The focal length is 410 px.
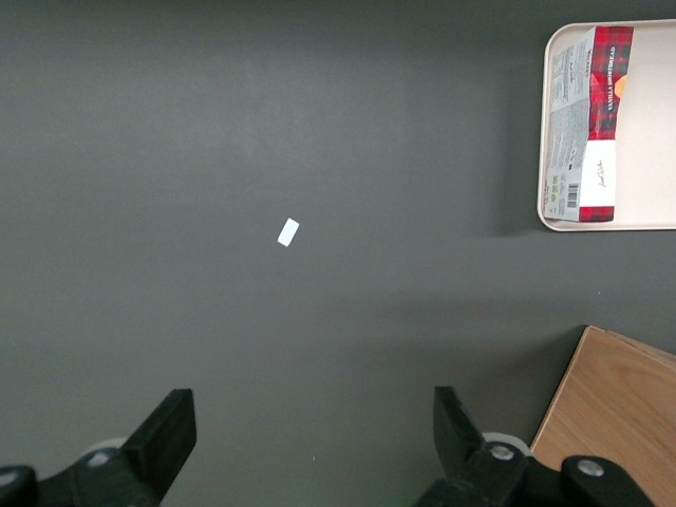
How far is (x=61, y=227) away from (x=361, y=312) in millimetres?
448

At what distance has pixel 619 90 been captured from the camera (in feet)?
1.451

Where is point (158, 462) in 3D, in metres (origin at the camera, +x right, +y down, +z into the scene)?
(-0.053, 0.060, 0.120)

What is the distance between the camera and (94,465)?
0.330 ft

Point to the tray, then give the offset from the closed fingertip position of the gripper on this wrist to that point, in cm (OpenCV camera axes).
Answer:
(643, 224), offset (43.0, -10.0, 39.7)

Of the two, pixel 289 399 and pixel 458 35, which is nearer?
pixel 458 35

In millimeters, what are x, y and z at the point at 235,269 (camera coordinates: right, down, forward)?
(-152, 15, 587)

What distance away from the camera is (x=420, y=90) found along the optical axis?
0.543 m

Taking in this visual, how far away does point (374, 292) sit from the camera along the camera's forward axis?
0.586 m

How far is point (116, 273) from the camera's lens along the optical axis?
593 mm

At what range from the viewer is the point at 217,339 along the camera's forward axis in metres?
0.604

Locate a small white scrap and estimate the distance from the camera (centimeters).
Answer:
[287,232], 57.7 centimeters

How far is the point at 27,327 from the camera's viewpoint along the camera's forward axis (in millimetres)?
610

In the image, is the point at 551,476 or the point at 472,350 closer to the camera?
the point at 551,476

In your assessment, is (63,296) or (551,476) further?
(63,296)

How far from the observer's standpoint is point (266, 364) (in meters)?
0.607

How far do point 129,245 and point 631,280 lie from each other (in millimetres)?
714

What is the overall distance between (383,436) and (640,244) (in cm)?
45.8

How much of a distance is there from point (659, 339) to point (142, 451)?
0.698m
